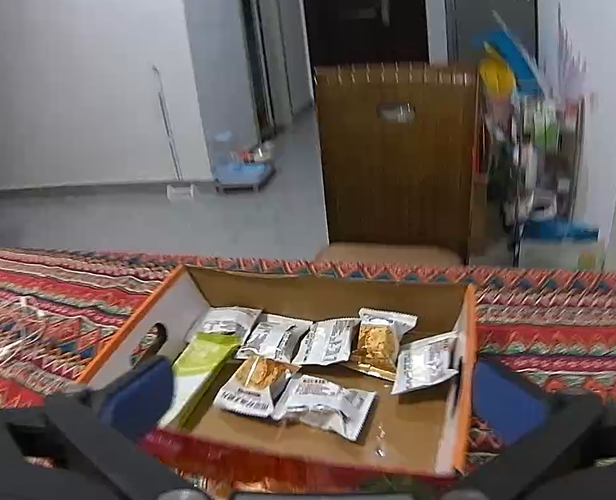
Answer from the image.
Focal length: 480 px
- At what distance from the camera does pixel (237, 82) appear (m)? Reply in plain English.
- Depth: 3.11 meters.
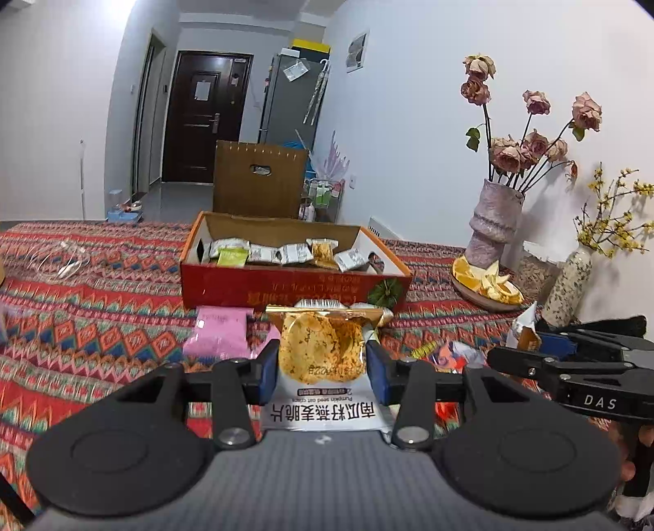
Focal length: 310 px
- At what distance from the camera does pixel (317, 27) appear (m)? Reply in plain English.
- Depth: 2.75 meters.
